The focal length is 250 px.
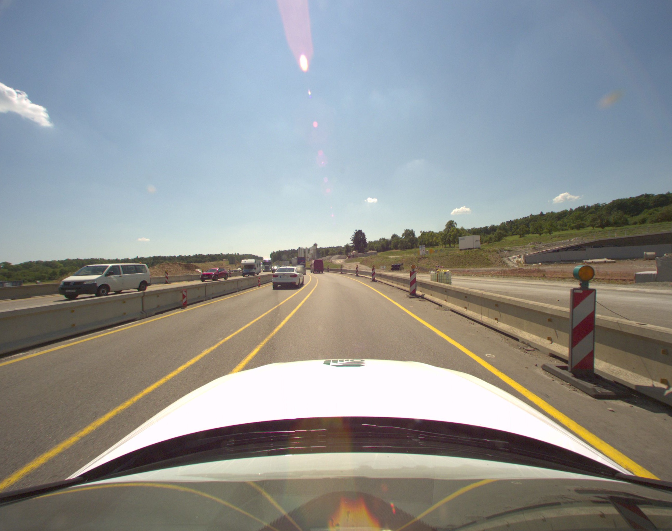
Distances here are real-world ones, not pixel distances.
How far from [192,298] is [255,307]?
3322 millimetres

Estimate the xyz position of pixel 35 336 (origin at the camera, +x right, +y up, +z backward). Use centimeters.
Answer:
(-605, -142, -499)

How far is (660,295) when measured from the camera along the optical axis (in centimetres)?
1190

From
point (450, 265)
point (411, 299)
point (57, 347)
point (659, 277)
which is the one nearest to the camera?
point (57, 347)

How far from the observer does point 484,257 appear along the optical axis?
5181 centimetres

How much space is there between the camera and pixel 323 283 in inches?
814

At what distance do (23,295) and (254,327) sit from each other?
1984 cm

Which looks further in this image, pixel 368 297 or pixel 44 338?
pixel 368 297

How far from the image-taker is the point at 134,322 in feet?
22.9

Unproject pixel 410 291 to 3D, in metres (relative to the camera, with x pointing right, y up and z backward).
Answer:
(3.14, -1.24, -11.38)

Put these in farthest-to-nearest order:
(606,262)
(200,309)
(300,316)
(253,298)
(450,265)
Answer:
(450,265) > (606,262) > (253,298) > (200,309) > (300,316)

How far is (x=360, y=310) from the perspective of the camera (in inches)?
325

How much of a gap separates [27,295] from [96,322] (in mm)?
16664

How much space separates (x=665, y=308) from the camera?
29.8ft

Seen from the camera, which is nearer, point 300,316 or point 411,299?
point 300,316

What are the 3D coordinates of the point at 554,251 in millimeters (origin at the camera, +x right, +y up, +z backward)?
(40494, 2322, -47591)

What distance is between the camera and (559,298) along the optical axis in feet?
38.7

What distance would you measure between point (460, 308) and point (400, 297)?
412 cm

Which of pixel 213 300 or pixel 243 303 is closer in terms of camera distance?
pixel 243 303

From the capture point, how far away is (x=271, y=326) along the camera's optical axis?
20.3 ft

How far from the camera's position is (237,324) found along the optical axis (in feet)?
21.3

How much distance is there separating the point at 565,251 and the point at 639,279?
37285 mm

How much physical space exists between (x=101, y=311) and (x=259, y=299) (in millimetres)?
5402
